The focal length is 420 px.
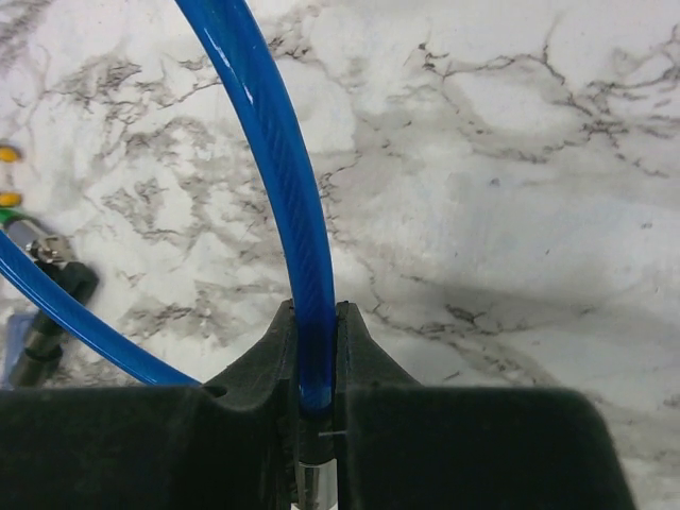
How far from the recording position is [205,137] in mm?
260

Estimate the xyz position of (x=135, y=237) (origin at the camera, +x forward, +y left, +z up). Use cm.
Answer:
(29.8, 14.9, 1.5)

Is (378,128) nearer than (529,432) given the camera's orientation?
No

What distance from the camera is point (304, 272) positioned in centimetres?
10.5

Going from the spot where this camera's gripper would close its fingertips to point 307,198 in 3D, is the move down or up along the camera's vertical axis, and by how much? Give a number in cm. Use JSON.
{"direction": "up", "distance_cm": 3.3}

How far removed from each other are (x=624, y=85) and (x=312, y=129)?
13.9cm

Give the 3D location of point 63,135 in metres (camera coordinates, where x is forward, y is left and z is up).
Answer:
(0.339, 0.231, 0.101)

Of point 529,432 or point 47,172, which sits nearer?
point 529,432

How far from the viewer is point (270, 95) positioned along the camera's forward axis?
0.085 m

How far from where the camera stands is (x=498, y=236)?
0.178 m

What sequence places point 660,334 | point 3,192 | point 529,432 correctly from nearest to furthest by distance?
point 529,432, point 660,334, point 3,192

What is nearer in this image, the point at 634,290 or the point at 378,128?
the point at 634,290

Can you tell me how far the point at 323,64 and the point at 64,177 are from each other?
256 millimetres

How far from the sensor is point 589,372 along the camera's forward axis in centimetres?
16.3

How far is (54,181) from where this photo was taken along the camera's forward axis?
1.143 ft

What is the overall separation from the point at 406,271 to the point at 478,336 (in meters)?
0.044

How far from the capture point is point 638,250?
154 mm

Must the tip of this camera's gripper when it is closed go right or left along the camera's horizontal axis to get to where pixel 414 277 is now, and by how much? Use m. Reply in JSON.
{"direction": "right", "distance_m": 0.040}

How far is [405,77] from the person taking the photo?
0.641 feet

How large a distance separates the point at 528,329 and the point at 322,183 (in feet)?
0.399

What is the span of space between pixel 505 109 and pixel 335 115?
0.083 m

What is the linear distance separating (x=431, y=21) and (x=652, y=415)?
186mm

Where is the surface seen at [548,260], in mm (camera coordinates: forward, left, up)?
(169, -84, -1)

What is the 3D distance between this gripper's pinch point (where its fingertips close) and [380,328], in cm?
6.4

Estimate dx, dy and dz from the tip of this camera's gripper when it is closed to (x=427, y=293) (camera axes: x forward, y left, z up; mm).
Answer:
(45, -45, 3)

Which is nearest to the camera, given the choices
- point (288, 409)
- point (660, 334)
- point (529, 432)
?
point (529, 432)

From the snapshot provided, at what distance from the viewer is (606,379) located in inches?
6.32
